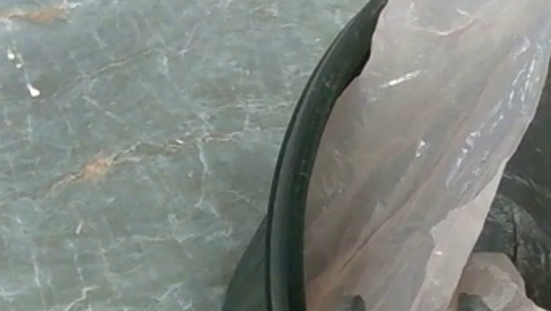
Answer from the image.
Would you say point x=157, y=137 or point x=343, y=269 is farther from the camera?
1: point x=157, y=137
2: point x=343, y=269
1

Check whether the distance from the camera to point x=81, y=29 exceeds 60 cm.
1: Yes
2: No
2

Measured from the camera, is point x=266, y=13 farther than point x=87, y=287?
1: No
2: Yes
2

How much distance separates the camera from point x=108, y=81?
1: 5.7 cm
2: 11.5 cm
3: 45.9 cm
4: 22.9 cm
3

